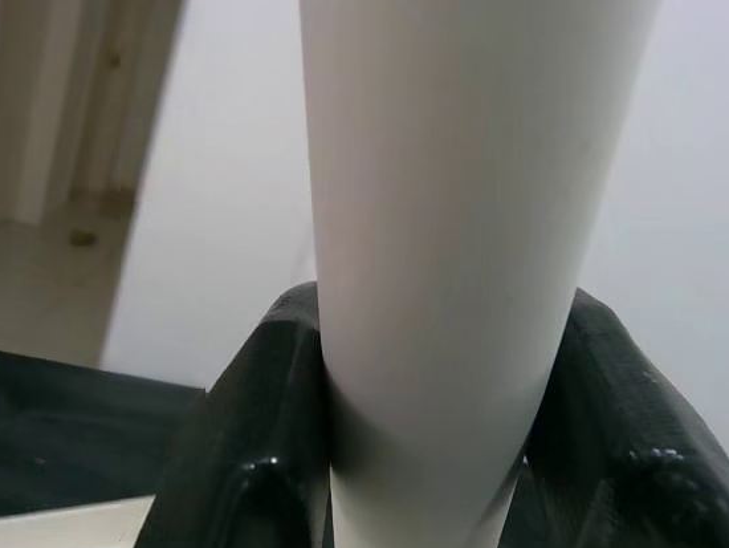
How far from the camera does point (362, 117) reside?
0.173 ft

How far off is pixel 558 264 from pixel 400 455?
0.099 feet

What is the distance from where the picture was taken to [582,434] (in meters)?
0.061

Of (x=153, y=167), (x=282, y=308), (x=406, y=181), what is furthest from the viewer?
(x=153, y=167)

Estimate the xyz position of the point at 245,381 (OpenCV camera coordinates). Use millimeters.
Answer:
(-14, 12, 63)

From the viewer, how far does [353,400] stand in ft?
0.216

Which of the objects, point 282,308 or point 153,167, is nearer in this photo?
point 282,308

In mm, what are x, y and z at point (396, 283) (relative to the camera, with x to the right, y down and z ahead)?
(3, 1, 56)

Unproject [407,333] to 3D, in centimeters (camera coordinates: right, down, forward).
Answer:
(0.5, 0.6, 5.8)

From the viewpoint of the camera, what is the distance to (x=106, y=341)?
55.1cm

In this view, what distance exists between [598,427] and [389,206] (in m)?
0.033

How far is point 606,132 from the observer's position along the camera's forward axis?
2.11 inches

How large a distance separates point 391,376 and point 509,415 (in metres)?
0.016

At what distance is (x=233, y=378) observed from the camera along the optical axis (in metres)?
0.064

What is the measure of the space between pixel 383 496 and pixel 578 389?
3.0 cm

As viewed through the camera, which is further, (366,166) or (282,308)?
(282,308)

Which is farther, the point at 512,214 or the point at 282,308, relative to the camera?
the point at 282,308

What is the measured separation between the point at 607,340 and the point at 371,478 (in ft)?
0.116

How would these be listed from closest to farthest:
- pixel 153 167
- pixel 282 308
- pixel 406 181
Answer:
pixel 406 181
pixel 282 308
pixel 153 167

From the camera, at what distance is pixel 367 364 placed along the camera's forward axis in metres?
0.062

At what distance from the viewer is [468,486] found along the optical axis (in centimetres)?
7.1

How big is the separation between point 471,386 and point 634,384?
0.018 metres

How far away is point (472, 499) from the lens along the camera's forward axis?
7.3 cm
